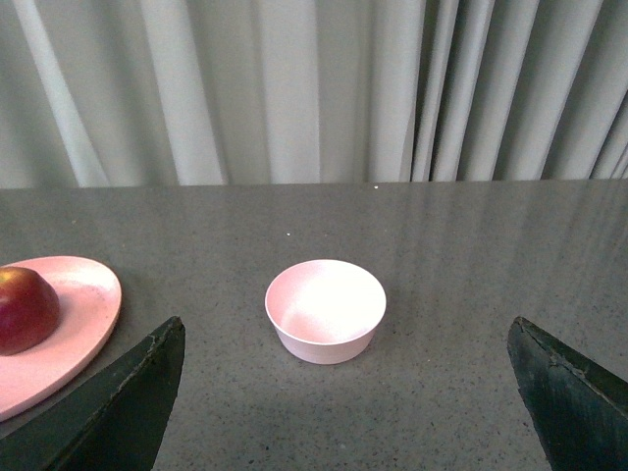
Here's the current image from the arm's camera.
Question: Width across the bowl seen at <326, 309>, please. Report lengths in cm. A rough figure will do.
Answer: The bowl seen at <326, 309>: about 12 cm.

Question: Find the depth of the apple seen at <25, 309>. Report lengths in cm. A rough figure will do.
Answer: Depth: 38 cm.

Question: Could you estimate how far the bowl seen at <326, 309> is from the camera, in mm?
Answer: It's roughly 444 mm from the lens.

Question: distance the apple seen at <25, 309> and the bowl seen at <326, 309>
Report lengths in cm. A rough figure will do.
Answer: Best guess: 30 cm.

